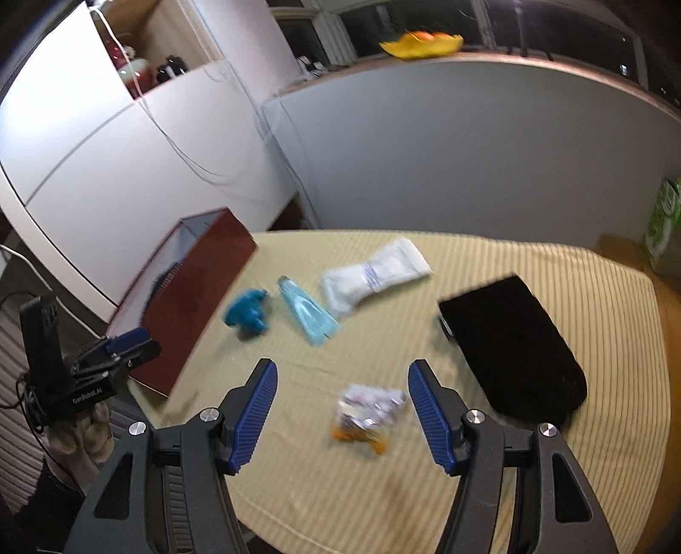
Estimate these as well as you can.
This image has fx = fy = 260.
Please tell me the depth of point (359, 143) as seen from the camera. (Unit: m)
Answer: 0.59
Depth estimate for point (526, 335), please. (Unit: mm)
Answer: 182
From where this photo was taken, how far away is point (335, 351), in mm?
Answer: 272
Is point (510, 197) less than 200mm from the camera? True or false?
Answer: False.
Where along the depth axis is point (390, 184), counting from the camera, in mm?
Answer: 666
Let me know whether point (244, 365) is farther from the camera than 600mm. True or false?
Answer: False.
